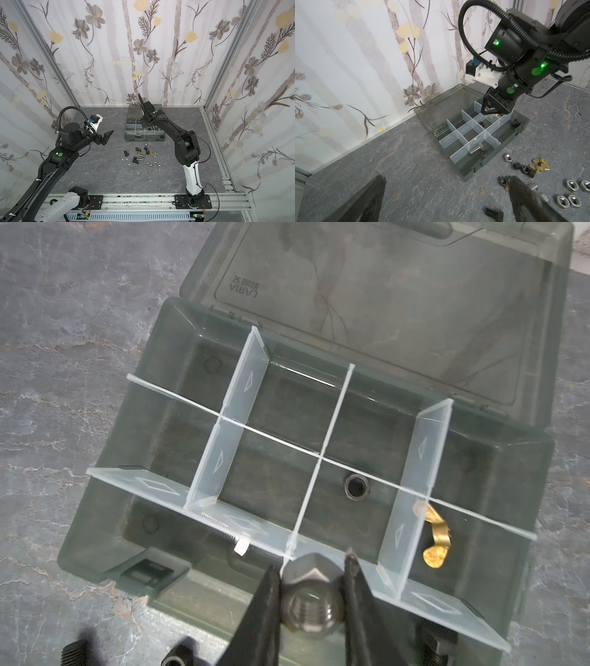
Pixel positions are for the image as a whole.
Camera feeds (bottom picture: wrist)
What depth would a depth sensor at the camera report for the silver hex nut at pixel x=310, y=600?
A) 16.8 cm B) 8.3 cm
B) 8.3 cm

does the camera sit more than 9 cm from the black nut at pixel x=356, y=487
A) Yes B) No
A) Yes

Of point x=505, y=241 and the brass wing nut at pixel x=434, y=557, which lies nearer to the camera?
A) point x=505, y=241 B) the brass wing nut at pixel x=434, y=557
B) the brass wing nut at pixel x=434, y=557

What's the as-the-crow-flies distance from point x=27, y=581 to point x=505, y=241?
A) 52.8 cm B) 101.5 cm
A) 52.8 cm

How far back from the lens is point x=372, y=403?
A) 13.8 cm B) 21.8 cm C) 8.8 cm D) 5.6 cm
B) 21.8 cm

